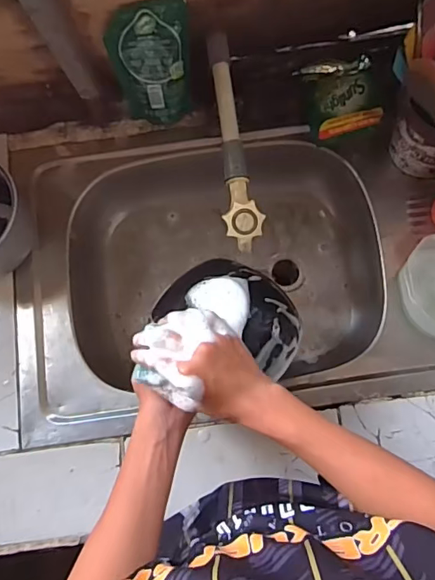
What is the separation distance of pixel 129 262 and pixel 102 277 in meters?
0.059

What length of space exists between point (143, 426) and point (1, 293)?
373 millimetres

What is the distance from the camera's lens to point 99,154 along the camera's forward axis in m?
0.814

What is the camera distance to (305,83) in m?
0.772

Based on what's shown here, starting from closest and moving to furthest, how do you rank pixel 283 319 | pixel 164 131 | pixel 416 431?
pixel 283 319 < pixel 416 431 < pixel 164 131

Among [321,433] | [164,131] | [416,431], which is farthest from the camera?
[164,131]

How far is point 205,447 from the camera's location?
673mm

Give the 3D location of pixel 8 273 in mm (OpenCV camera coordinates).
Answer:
(-315, -24, 769)

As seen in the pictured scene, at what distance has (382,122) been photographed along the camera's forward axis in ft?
2.461

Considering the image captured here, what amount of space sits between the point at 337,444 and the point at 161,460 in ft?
0.580

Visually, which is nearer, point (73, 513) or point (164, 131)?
point (73, 513)

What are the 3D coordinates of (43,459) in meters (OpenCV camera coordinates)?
(-0.241, 0.237, 0.692)

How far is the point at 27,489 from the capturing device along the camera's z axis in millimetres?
686

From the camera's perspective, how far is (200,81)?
2.540 ft

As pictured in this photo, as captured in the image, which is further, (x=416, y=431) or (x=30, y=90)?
(x=30, y=90)

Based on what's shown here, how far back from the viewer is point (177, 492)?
657 millimetres

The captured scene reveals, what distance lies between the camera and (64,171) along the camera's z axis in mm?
811

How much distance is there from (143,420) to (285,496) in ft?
0.573

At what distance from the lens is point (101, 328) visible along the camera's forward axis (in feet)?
2.618

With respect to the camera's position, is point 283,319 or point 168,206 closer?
point 283,319

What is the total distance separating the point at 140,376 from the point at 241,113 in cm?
46.4

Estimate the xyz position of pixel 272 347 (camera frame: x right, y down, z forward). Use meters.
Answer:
(0.062, 0.065, 0.556)
